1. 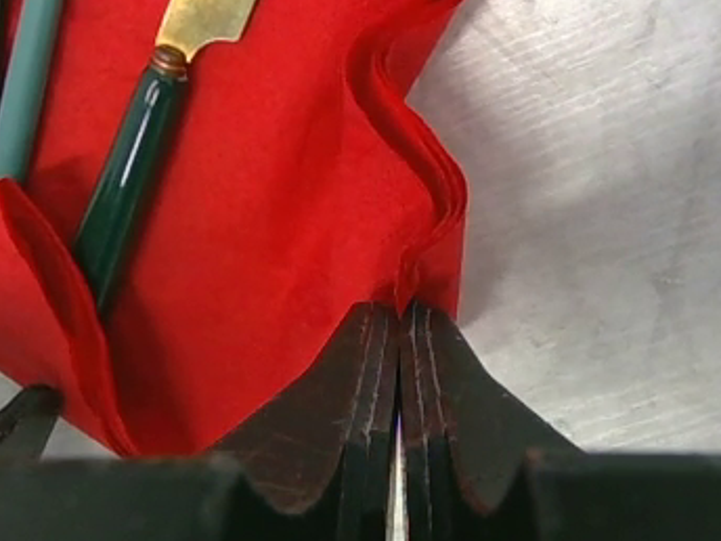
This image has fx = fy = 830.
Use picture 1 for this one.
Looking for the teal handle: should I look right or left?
left
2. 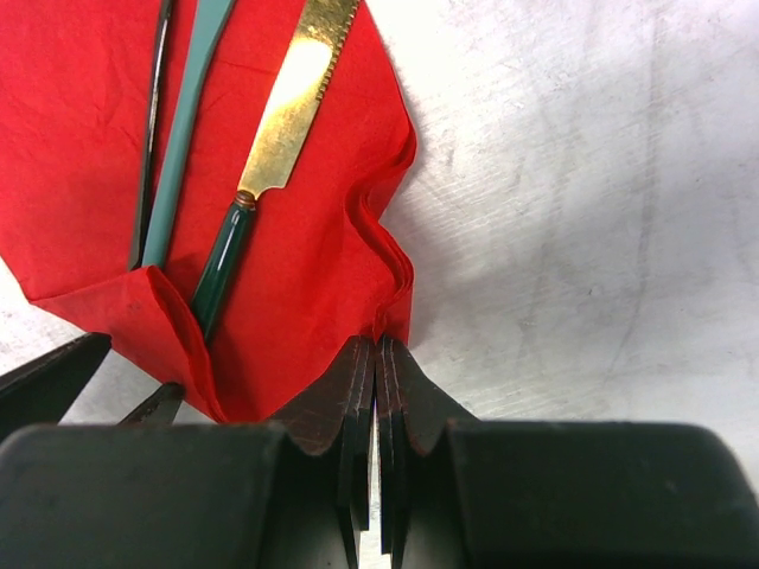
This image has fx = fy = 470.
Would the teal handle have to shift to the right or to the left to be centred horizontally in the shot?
right
